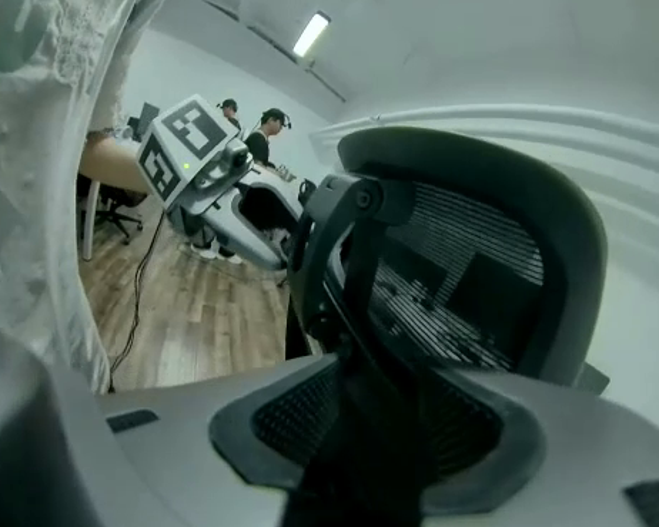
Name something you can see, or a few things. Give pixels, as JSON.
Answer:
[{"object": "dark upright strut", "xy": [337, 321]}]

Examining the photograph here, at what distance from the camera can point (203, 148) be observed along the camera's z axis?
184 mm

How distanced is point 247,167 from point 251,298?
187.0 centimetres

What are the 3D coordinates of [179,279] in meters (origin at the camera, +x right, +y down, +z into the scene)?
(-1.265, 0.139, 1.693)

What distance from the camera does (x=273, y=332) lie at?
1.67m

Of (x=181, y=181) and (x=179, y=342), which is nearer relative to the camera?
(x=181, y=181)

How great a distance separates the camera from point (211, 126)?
0.19 m

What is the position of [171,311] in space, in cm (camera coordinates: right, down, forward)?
(-109.6, 32.6, 136.8)

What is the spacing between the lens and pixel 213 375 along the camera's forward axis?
3.633 ft

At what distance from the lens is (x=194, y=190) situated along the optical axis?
0.19 meters

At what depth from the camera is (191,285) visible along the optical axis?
170.9 centimetres

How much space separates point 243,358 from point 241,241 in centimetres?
136.8

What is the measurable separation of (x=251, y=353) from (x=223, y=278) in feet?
3.03

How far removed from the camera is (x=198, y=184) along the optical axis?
190mm

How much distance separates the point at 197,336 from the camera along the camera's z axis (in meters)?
1.29

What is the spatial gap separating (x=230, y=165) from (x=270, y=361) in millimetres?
1428

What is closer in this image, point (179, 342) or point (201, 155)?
point (201, 155)

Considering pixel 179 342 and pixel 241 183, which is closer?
pixel 241 183
